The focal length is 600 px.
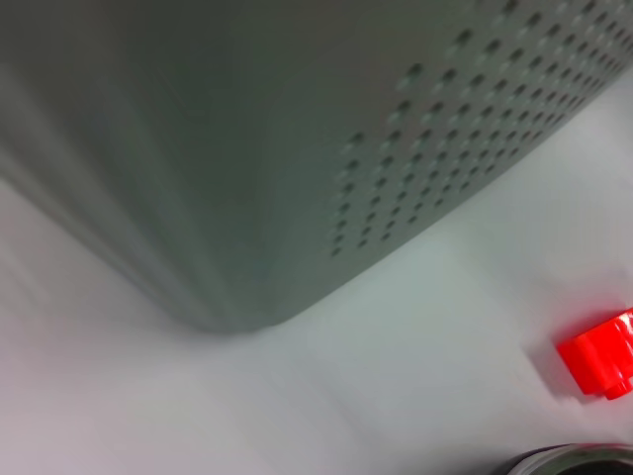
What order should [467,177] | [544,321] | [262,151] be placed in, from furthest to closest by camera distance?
[544,321], [467,177], [262,151]

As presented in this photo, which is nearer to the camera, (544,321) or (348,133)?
(348,133)

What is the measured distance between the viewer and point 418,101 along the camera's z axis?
4.26 inches

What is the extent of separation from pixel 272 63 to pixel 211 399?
154 mm

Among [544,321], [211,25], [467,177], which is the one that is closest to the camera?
[211,25]

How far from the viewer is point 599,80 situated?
195 millimetres

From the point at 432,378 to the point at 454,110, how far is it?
0.112 metres

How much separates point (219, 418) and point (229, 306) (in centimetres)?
5.7

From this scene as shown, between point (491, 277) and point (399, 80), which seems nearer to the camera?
point (399, 80)

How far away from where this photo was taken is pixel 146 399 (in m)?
0.204

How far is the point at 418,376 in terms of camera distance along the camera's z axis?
208 mm

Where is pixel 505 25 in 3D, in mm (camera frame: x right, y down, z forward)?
(34, -37, 104)

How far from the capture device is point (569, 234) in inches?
8.87

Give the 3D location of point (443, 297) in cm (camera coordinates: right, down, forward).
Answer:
(4.8, 2.0, 21.7)

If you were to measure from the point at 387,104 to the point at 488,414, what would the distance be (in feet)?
0.456

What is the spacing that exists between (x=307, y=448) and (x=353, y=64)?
149 mm

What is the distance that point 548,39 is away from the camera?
12.6cm

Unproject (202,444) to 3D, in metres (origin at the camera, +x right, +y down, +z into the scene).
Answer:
(-0.035, 0.067, 0.200)

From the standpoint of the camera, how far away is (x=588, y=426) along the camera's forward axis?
0.203m

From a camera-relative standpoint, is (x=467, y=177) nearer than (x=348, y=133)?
No

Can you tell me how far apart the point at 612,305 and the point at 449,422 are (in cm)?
7.3

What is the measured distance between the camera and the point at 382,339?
0.212 meters

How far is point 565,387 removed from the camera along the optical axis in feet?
0.679
